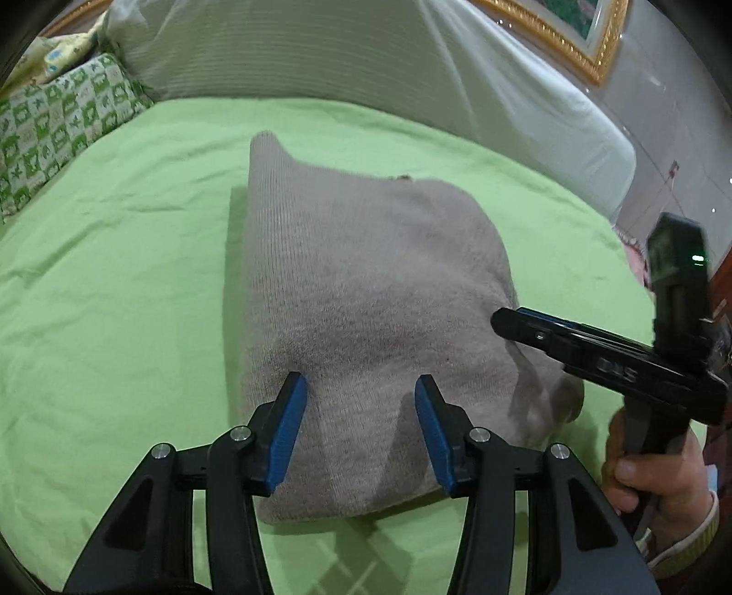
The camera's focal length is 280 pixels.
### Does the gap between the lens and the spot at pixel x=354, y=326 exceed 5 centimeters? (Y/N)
Y

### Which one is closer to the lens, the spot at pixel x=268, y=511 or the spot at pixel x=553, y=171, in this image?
the spot at pixel x=268, y=511

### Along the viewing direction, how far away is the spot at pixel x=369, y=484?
10.0 centimeters

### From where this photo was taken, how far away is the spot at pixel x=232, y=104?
35.6 centimeters

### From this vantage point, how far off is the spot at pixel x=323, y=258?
14.2 centimeters

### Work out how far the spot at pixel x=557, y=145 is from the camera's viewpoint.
48.3 centimeters

